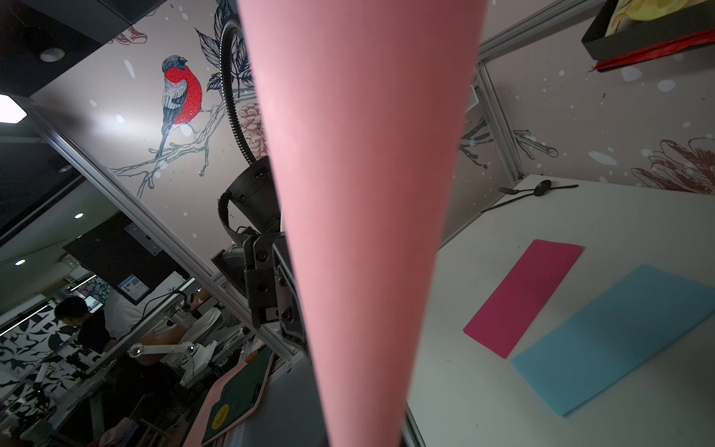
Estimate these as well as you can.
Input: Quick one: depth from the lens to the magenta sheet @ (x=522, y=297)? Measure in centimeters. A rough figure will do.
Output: 55 centimeters
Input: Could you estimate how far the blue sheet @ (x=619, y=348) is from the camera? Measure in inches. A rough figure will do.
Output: 16 inches
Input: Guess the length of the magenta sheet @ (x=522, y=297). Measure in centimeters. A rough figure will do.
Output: 30 centimeters
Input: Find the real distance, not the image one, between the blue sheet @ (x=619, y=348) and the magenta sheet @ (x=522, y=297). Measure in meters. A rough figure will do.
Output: 0.17 meters
